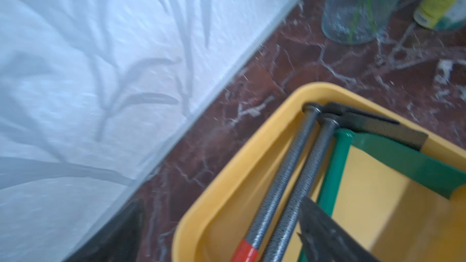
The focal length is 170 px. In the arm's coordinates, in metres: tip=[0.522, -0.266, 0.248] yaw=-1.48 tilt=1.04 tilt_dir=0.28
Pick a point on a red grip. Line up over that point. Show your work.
Red grip: pixel (244, 253)
Spot straight below the gripper: (261, 214)
Error right in the picture ≈ -0.023 m
Error up in the picture ≈ -0.039 m
Picture right, in the arm's axes = (cos(yaw), sin(yaw)) = (cos(-1.48), sin(-1.48)) = (0.091, -0.996)
Picture up, in the arm's axes = (-sin(yaw), cos(yaw)) = (0.996, 0.091)
Move = error right · picture right + error up · picture up = -0.023 · (0.091, -0.996) + (-0.039) · (0.996, 0.091) = (-0.041, 0.019) m
Target = tip + move = (0.522, -0.266) + (-0.041, 0.019) = (0.481, -0.247) m
Length of the move = √((-0.041)² + 0.019²) = 0.045 m
Lined up already (within 0.02 m)? 0.045 ≥ 0.02, so no
